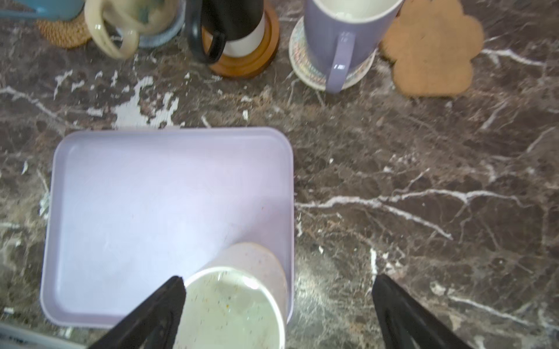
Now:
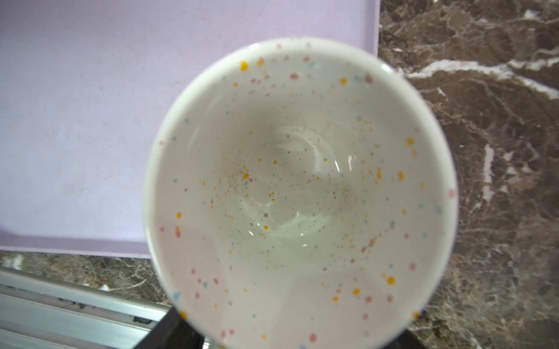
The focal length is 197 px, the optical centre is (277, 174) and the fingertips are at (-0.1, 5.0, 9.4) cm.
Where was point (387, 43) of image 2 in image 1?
[304, 186]
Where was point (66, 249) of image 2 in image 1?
[101, 323]
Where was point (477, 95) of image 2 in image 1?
[361, 217]
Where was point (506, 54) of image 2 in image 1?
[376, 192]
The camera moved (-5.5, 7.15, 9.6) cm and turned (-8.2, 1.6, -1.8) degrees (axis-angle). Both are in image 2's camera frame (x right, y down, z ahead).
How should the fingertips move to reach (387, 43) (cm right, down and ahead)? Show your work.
Match in image 1: (304, 186)
Lens distortion: small, but non-square pixels can throw off triangulation
Estimated depth ≈ 14.5 cm
Right of the camera ≈ 8.1 cm
Down from the camera ≈ -9.0 cm
Offset = (right, down, depth) - fingertips = (8.1, -9.0, 14.5) - (-0.1, 5.0, 9.4) = (8.2, -14.0, 5.1) cm
Between the fingers? no
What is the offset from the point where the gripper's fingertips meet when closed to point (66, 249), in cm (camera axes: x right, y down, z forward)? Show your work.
Match in image 1: (101, 323)
Lens distortion: small
Corrected for the turn = (101, 323) rotated by (8.2, -1.6, 1.8) degrees = (103, 281)
Shift in x = 103 - 66 = 37 px
Pixels from centre = 103 - 277 = -174 px
Depth = (focal length * move right - pixels from centre * move ahead) / shift = (197 * (-5.5) - (-174) * 9.6) / 37 = (-1083.5 - (-1670.4)) / 37 = 586.9 / 37 = 15.9 cm
Right of the camera ≈ -17.2 cm
Down from the camera ≈ 5.7 cm
Offset = (right, down, depth) - fingertips = (-17.2, 5.7, 15.9) - (-0.1, 5.0, 9.4) = (-17.1, 0.7, 6.5) cm
Between the fingers? no
